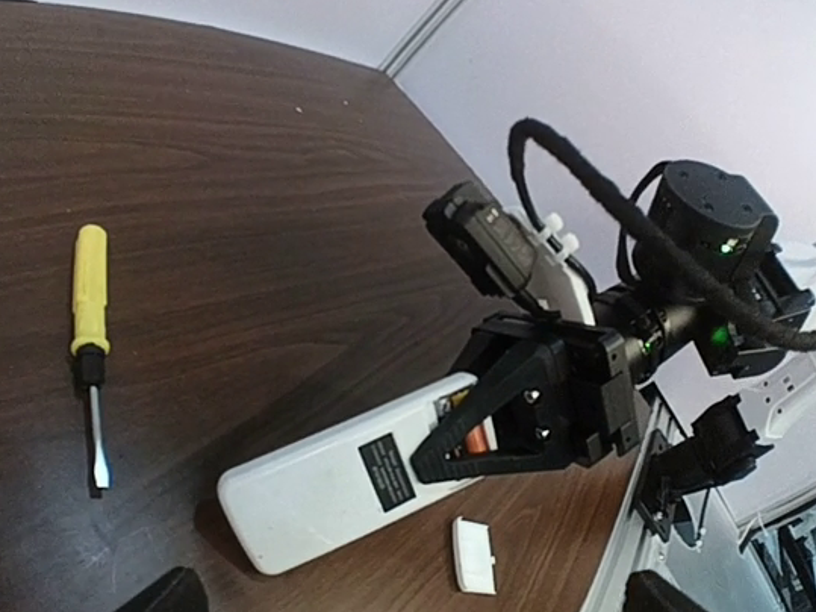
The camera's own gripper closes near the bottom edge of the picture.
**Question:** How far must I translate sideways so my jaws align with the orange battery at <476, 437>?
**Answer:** Maybe 1.2 inches right.

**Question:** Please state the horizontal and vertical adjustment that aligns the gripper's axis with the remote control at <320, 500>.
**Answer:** It's 1.6 inches left and 2.4 inches down in the gripper's frame.

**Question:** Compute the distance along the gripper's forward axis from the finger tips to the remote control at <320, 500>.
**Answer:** Approximately 3.9 inches.

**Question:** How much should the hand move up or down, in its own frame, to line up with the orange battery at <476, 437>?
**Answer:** It's 2.2 inches down in the gripper's frame.

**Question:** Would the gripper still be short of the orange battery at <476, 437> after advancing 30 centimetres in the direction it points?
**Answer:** no

